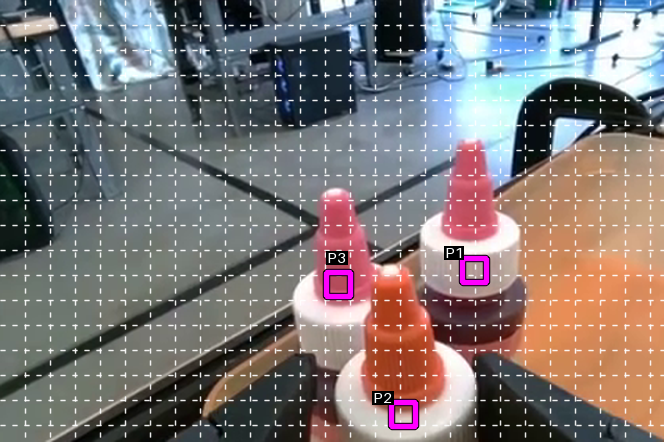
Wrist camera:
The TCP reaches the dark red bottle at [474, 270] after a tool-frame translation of two centimetres to the right, two centimetres up and three centimetres forward.
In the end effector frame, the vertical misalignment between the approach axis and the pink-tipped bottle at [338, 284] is two centimetres up.
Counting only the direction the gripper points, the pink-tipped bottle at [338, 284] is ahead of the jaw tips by one centimetre.
